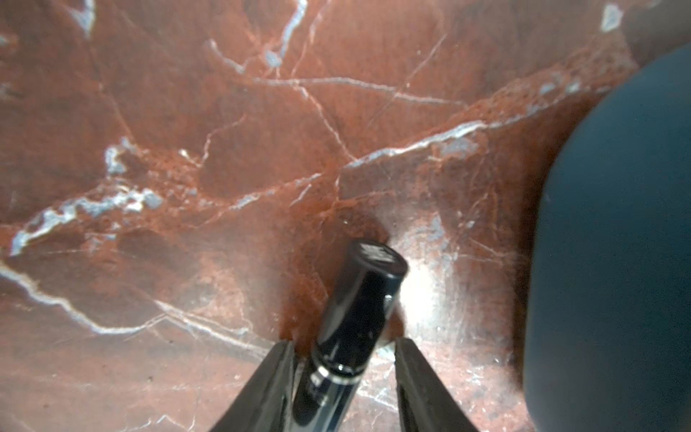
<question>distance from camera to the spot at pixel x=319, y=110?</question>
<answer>7.1 centimeters</answer>
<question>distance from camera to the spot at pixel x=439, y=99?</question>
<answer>7.1 centimeters</answer>
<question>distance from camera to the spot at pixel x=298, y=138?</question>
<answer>7.3 centimeters</answer>
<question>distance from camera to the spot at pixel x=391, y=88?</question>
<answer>7.0 centimeters</answer>
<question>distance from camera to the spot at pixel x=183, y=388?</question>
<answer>10.1 centimeters</answer>
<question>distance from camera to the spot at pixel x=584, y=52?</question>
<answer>6.9 centimeters</answer>
